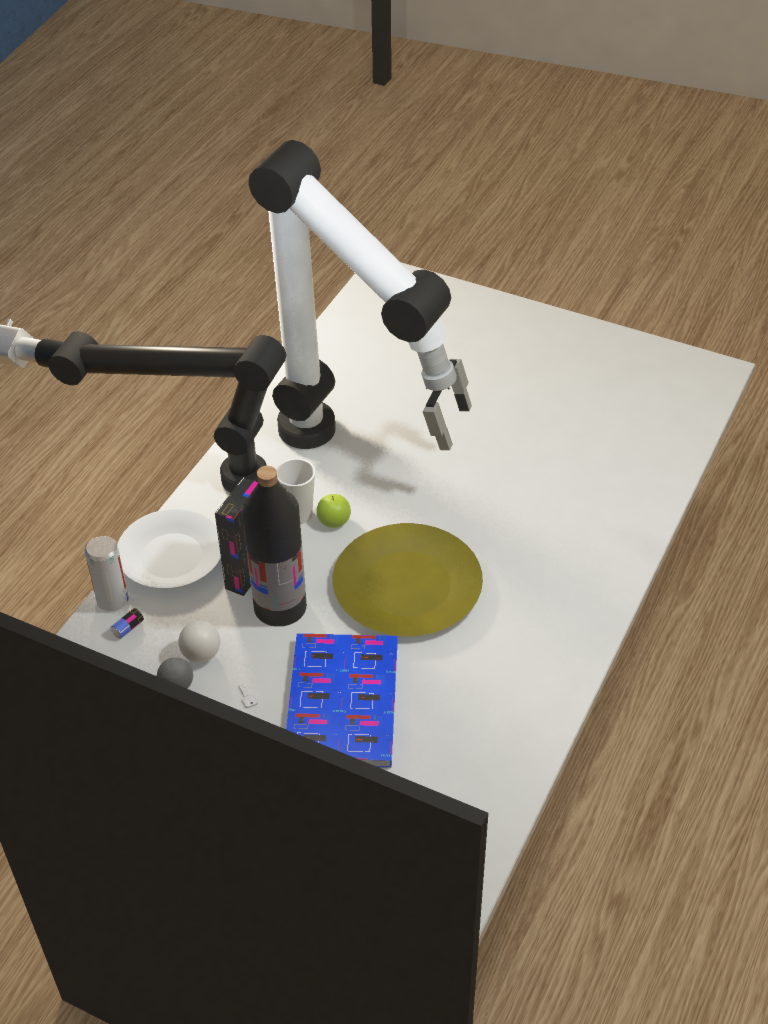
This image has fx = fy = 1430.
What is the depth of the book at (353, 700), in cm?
221.4
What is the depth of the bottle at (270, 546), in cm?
222.4
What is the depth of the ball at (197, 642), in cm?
223.2
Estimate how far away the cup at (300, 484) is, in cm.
247.5
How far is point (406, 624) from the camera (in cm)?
233.2
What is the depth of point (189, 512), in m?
2.496
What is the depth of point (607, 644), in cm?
231.3
